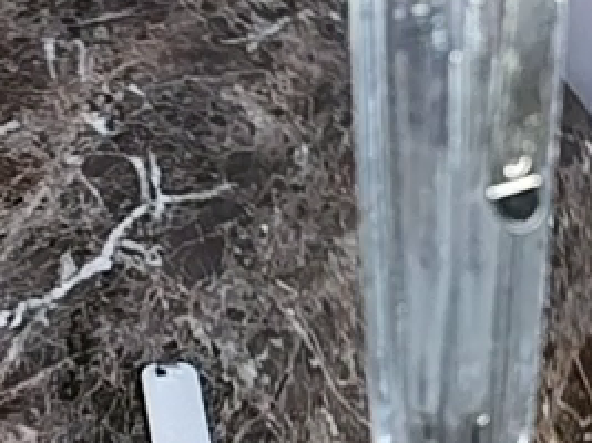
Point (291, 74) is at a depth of 44.4 cm.
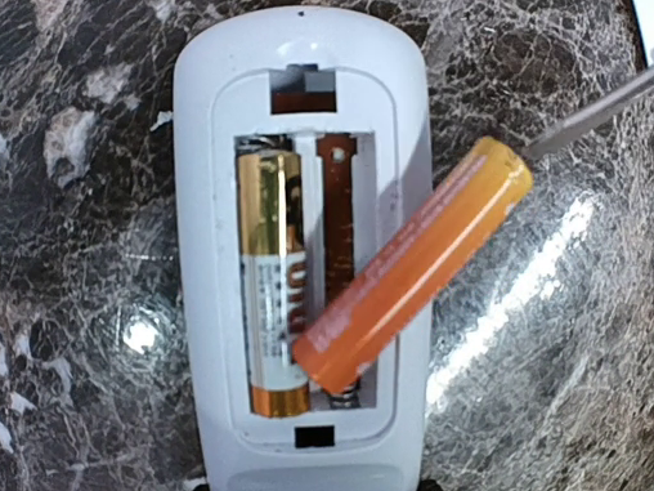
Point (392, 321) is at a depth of 6.3 cm.
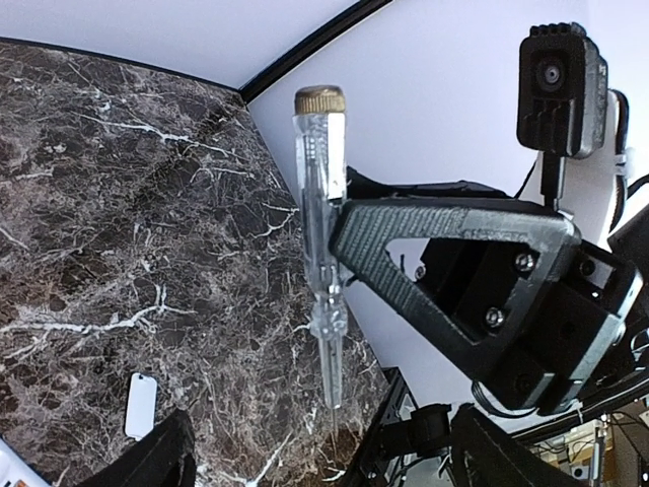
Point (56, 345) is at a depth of 22.5 cm.
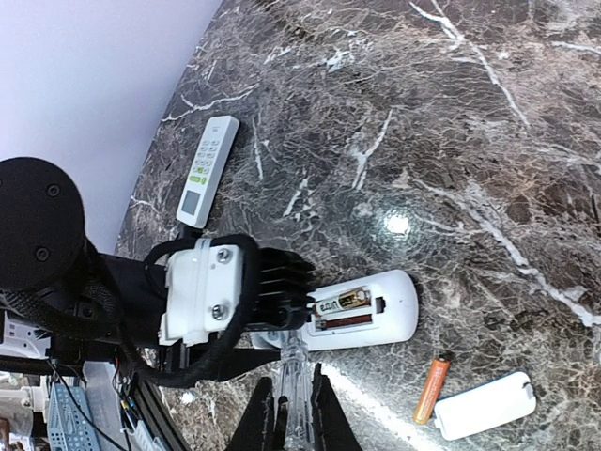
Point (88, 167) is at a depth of 52.8 cm.
